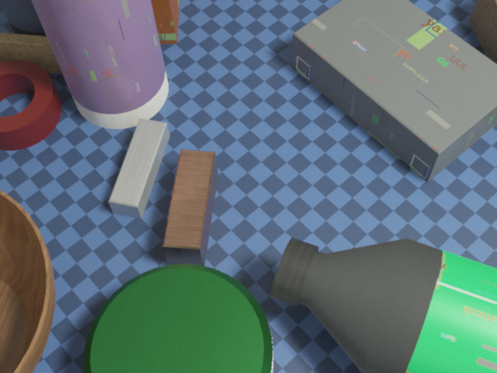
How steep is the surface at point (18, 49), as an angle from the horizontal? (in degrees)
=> 90
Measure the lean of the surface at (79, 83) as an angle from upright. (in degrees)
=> 0
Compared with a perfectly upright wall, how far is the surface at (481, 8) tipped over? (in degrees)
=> 0
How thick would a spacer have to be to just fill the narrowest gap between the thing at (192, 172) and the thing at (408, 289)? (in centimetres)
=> 4.2
